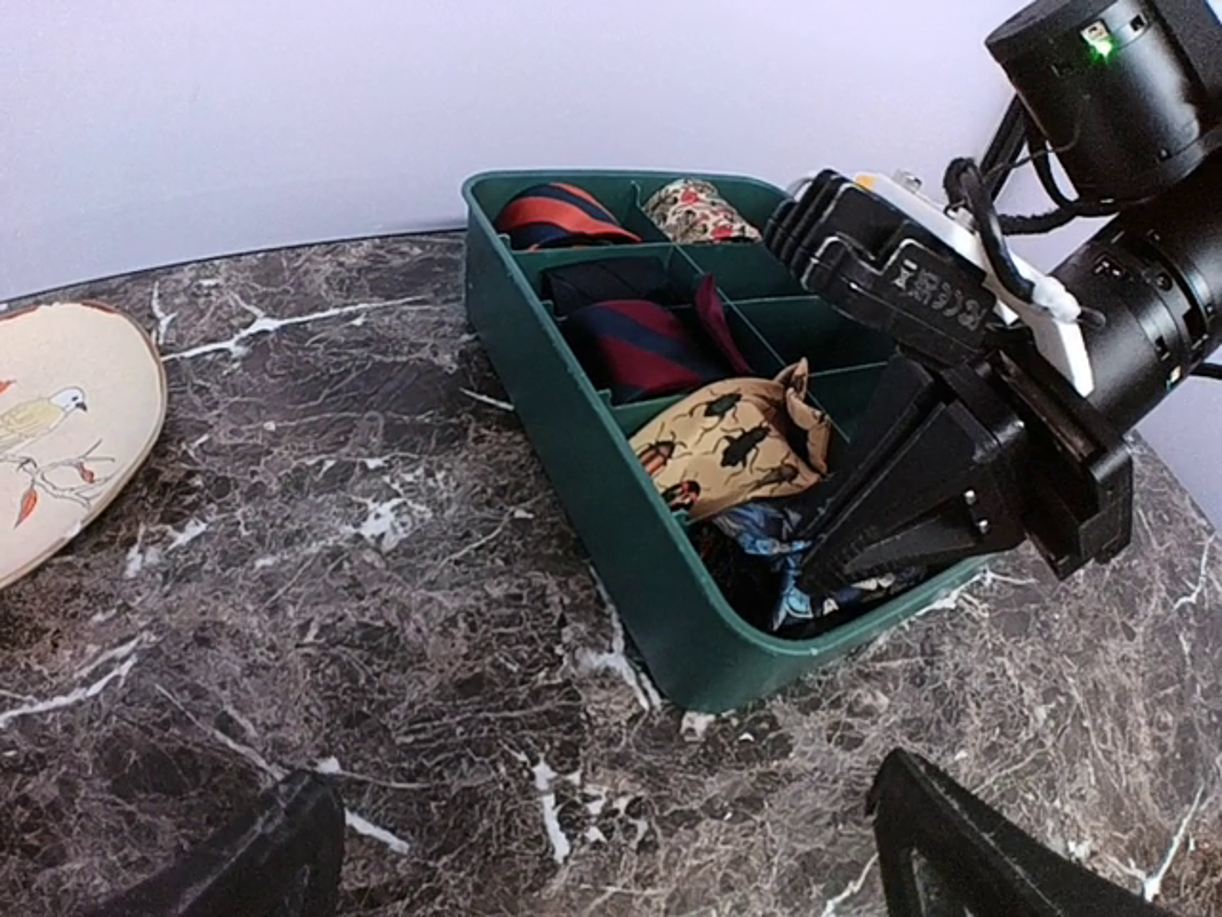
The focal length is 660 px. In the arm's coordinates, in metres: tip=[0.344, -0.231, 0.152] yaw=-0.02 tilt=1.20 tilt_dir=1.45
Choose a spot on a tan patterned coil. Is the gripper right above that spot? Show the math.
Tan patterned coil: at (697, 209)
Where the gripper would land: (513, 894)
Error right in the picture ≈ 0.076 m
Error up in the picture ≈ 0.353 m
Picture right, in the arm's axes = (cos(yaw), sin(yaw)) = (cos(-0.02), sin(-0.02)) = (1.000, -0.020)
Picture up, in the arm's axes = (-sin(yaw), cos(yaw)) = (0.020, 1.000)
Move = error right × picture right + error up × picture up = 0.076 × (1.000, -0.020) + 0.353 × (0.020, 1.000) = (0.083, 0.351) m
Target = tip + move = (0.344, -0.231) + (0.083, 0.351) = (0.427, 0.120) m
Distance to move = √(0.083² + 0.351²) = 0.361 m
Lined up (within 0.02 m)? 0.361 ≥ 0.02, so no
